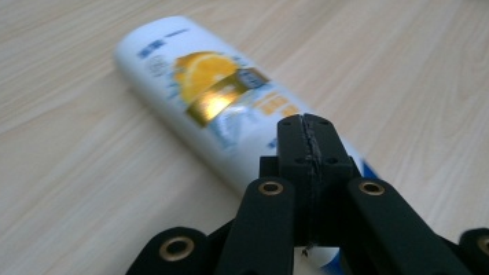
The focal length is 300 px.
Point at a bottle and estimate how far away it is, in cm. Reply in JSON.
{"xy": [219, 101], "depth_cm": 14.2}
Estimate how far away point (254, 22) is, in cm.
22.7
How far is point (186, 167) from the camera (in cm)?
16.1
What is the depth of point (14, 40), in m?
0.18
